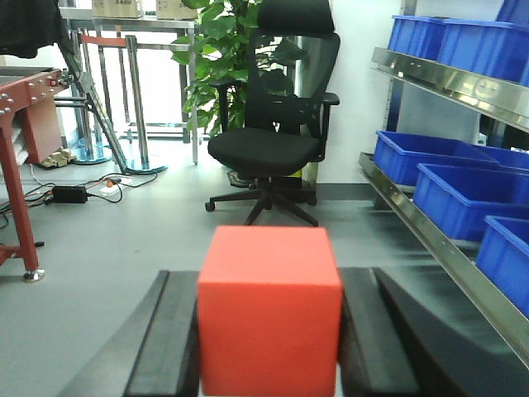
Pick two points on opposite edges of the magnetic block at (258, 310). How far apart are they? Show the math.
Physical size ≈ 3.0 cm
Opposite edges: (197, 310), (339, 312)
Apparent size = √((339 - 197)² + (312 - 310)²) = 142 px
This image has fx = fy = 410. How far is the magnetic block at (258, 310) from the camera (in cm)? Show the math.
Depth = focal length · physical size / apparent size = 410 · 3.0 / 142 = 8.7 cm
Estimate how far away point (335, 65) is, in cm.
215.0
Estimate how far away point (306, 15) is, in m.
2.041
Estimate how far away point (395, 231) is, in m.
2.114
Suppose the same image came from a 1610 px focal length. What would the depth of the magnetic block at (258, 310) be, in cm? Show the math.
Depth = focal length · physical size / apparent size = 1610 · 3.0 / 142 = 34.0 cm
